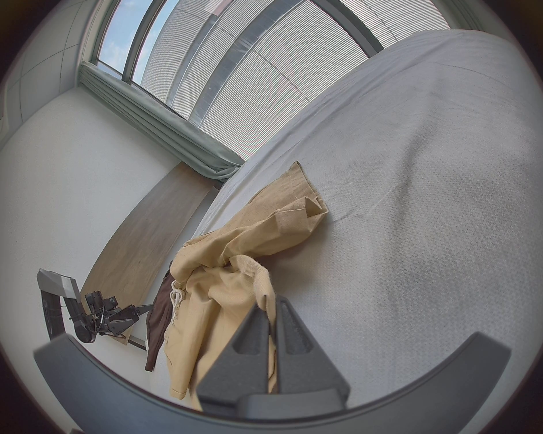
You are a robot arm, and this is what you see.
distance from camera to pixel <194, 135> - 1063mm.
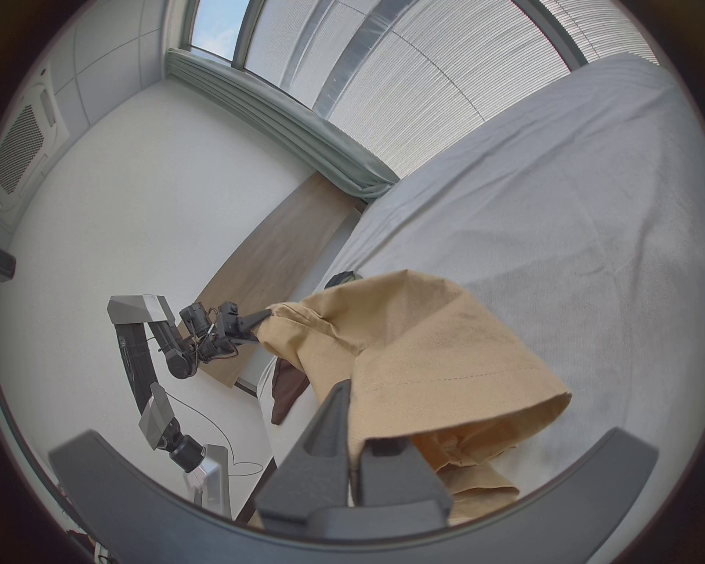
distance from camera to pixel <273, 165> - 1178mm.
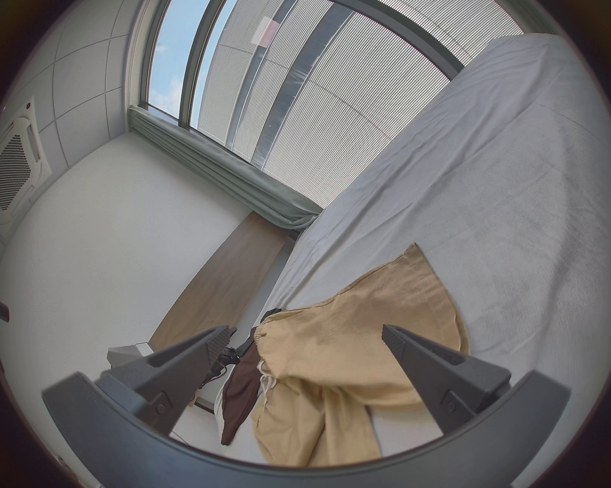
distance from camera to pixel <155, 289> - 787mm.
